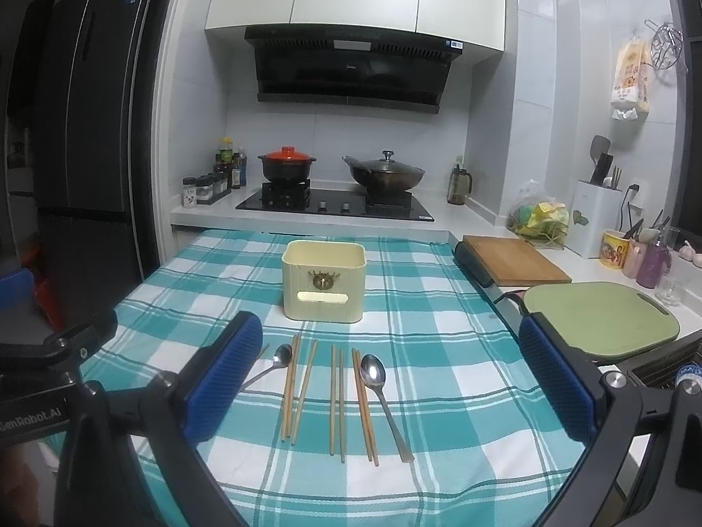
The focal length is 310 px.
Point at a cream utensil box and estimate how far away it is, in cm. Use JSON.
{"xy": [322, 273], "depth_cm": 55.7}
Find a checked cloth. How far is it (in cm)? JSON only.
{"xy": [491, 447], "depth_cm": 31.8}
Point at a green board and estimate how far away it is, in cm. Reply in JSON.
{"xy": [612, 321], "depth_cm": 50.3}
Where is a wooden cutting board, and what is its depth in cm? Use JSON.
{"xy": [511, 262], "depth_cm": 77.2}
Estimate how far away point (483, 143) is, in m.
1.341
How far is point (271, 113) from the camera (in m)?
1.435
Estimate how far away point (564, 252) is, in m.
0.949
